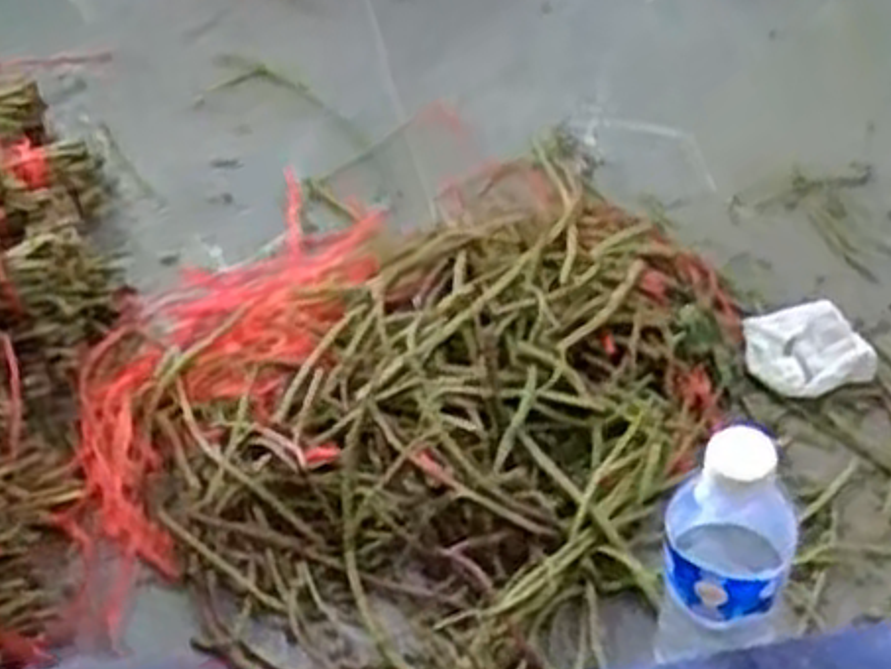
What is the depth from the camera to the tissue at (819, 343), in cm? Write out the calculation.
Edges: (744, 355), (878, 356)
Physical size across the line of sight ~ 9.4 cm
Size in pixels = sqrt((878 - 744)**2 + (356 - 355)**2) = 134 px
Focal length ~ 1370 px
Depth = focal length * physical size / size in pixels = 1370 * 9.4 / 134 = 96.1 cm
